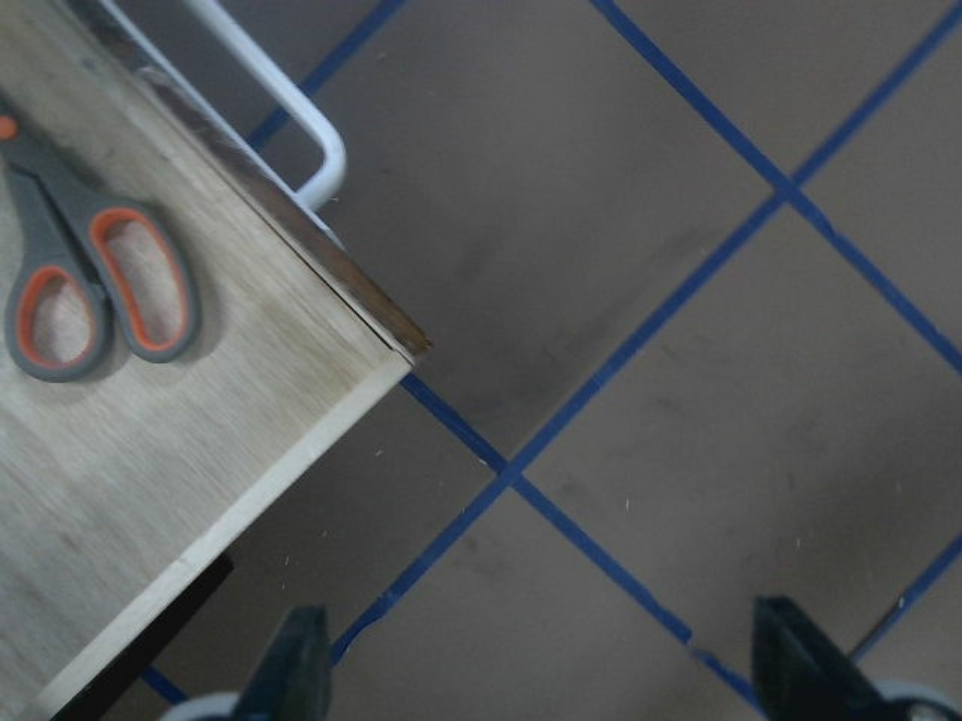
Question: Fingertips: closer than 48 centimetres to the scissors at column 75, row 224?
Answer: yes

